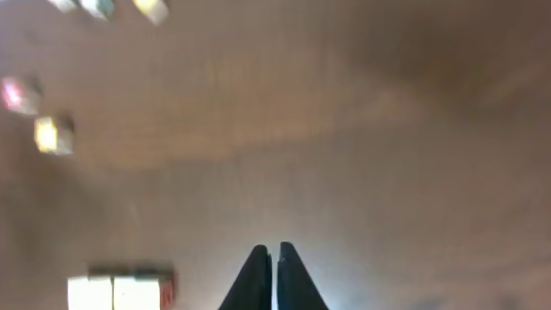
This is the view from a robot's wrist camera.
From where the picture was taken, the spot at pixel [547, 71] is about 33.3 centimeters away.
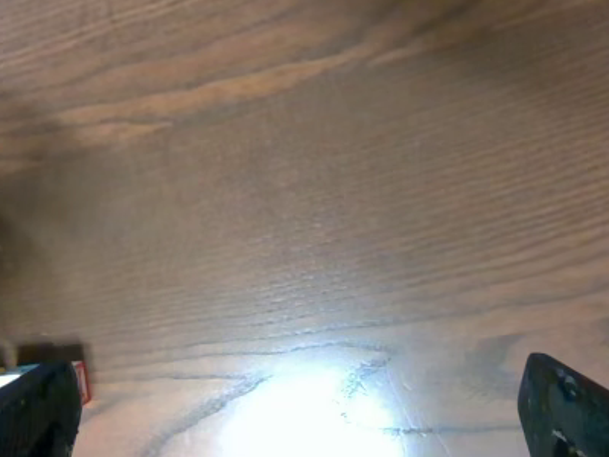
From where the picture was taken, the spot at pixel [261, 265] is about 32.7 centimeters away.
